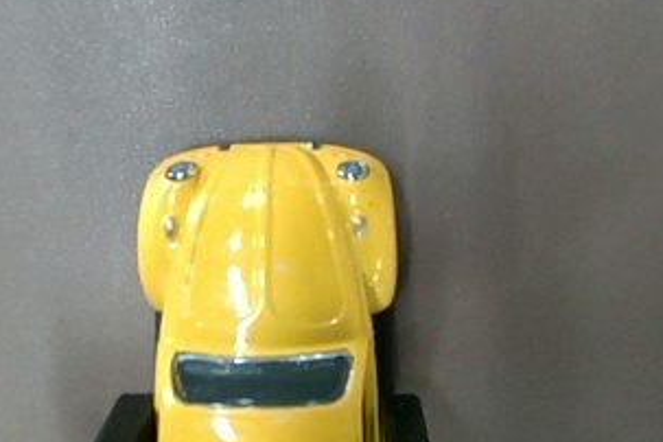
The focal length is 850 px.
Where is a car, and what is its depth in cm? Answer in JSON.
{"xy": [265, 239], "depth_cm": 14.3}
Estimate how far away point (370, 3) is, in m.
0.16
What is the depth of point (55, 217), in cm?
16.3
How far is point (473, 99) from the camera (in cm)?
16.0
